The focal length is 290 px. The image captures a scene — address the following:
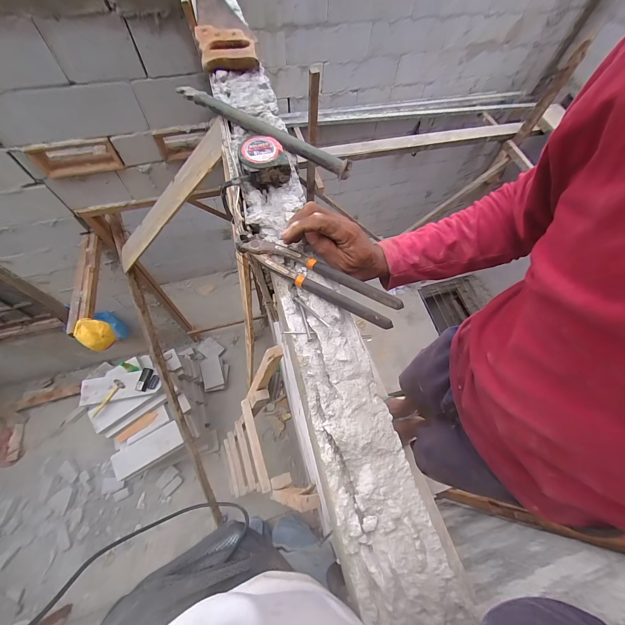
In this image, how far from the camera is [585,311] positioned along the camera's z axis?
0.21m

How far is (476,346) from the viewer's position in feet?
1.42

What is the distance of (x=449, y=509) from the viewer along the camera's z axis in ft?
6.33

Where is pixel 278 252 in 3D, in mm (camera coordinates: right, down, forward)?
(-44, -77, 368)

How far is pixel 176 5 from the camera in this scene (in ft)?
3.41

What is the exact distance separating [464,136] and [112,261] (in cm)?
281.4

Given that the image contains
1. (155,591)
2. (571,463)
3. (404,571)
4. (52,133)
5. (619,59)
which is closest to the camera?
(619,59)

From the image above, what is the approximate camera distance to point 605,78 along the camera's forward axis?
0.19 metres

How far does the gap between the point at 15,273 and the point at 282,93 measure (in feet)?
7.33

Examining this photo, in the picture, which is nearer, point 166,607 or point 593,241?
point 593,241

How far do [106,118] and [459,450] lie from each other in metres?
1.79

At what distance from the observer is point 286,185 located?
0.43 m

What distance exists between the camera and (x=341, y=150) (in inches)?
83.65

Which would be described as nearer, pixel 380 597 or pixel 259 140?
pixel 380 597

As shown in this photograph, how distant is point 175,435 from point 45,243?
166.1 cm

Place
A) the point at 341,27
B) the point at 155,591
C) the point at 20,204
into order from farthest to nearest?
the point at 341,27 > the point at 20,204 > the point at 155,591

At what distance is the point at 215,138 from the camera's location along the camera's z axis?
1259 mm

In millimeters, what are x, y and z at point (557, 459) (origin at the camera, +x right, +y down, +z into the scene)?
(254, 152, 299)

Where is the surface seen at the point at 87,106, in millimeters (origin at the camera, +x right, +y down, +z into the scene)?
(-948, -865, 1213)

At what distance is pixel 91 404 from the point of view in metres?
2.14

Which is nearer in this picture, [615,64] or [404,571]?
[615,64]

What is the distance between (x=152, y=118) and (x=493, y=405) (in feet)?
5.54

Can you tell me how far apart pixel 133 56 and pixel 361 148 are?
145.8cm
